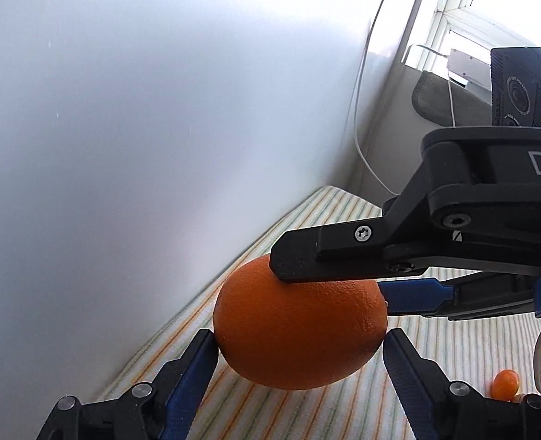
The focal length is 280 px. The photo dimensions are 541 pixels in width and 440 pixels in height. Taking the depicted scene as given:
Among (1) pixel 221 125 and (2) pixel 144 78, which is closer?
(2) pixel 144 78

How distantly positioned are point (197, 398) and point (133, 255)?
6.3cm

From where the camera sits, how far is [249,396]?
11.9 cm

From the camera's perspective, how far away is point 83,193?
0.250ft

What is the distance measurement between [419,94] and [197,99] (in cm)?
43.8

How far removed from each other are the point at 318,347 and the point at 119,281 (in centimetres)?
8.6

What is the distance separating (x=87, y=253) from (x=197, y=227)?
0.067 meters

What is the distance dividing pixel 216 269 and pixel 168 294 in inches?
1.78

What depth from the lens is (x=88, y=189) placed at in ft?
0.255

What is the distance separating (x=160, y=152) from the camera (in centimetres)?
10.2

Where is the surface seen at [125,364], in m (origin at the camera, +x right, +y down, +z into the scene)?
(-0.079, 0.072, 0.120)

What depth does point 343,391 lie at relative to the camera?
129mm

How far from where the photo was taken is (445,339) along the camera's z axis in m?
0.169

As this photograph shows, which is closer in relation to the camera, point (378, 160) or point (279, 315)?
point (279, 315)

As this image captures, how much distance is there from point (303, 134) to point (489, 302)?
17.6 cm

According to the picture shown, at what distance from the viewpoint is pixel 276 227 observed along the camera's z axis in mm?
240

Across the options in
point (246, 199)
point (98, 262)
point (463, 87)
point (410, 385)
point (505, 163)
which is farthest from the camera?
point (463, 87)

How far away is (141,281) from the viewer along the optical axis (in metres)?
0.121

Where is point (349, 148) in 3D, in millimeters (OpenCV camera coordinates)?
(110, -104, 385)

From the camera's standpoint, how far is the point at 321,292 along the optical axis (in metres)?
0.095

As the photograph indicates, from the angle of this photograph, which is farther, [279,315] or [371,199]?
[371,199]

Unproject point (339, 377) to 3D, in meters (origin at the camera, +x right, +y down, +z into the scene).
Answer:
(0.027, 0.063, 0.099)

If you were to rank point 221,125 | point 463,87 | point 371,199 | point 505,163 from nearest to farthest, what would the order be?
point 505,163 → point 221,125 → point 463,87 → point 371,199
